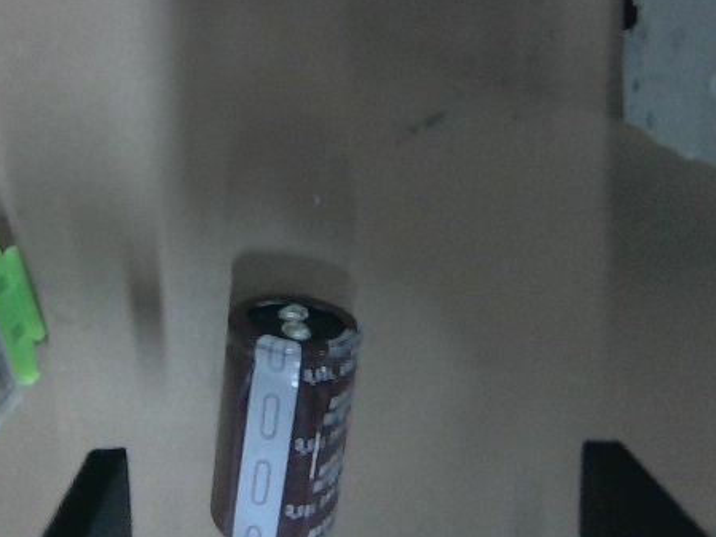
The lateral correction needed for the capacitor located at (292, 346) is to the left.
